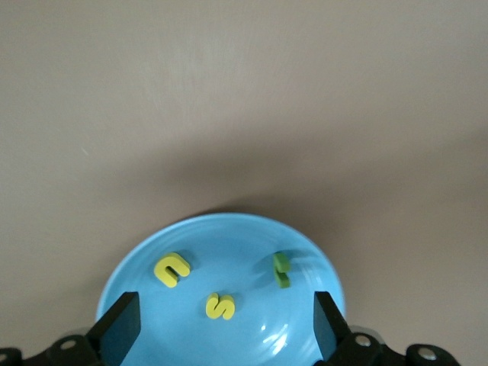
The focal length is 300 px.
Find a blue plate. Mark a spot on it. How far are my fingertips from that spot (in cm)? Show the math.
Where the fingertips would meet: at (227, 298), depth ≈ 16.4 cm
Blue plate: at (227, 248), depth ≈ 24.2 cm
Forward = object depth − fingertip depth = 24.2 − 16.4 = 7.8 cm
Right of the fingertips ≈ -0.5 cm
Down from the fingertips ≈ -1.2 cm
Distance = √(forward² + right² + down²) = √(7.8² + (-0.5)² + (-1.2)²) = 7.9 cm
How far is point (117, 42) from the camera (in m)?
0.21
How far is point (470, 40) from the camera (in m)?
0.23
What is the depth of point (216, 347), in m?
0.26
